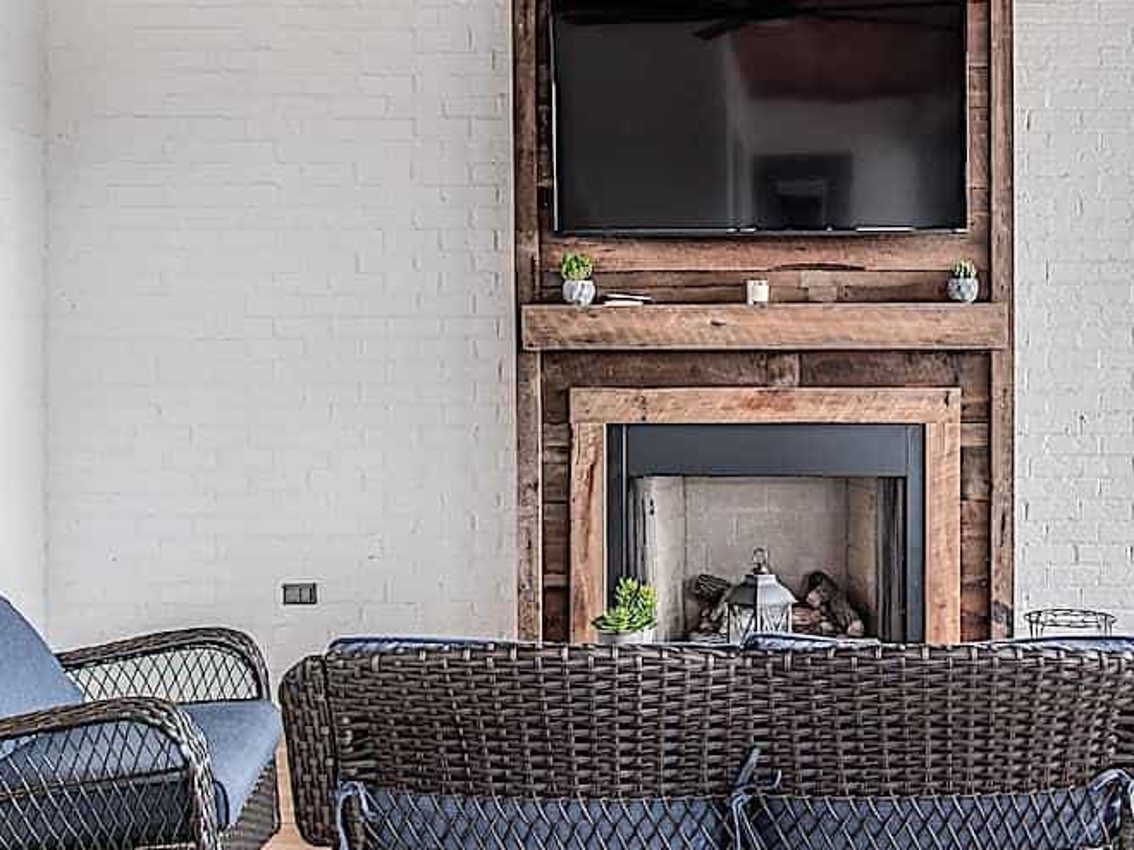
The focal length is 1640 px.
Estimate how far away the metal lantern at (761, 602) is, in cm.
499.6
